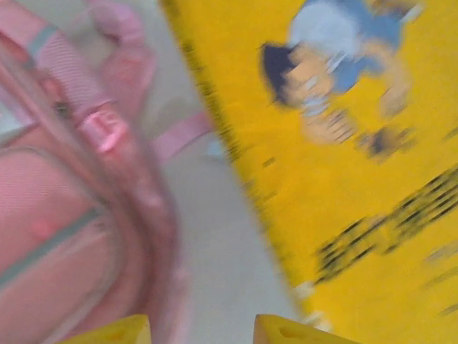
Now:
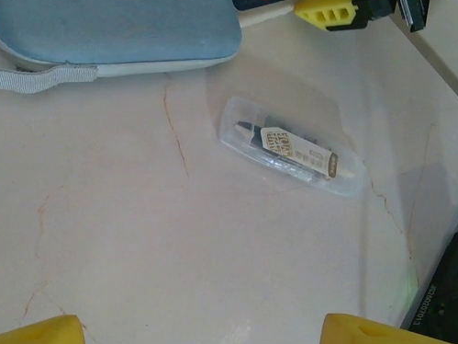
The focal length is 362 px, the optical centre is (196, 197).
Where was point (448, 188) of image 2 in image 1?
out of view
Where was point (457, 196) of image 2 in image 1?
out of view
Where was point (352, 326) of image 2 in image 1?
on the gripper
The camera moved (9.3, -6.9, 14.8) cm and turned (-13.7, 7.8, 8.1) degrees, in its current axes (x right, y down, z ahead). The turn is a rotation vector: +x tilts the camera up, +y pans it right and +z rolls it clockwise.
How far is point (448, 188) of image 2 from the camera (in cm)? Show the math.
Same point in image 1: out of view, so can't triangulate
Depth ~ 36.4 cm
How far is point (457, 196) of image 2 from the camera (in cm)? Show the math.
Same point in image 1: out of view, so can't triangulate
Depth ~ 36.6 cm
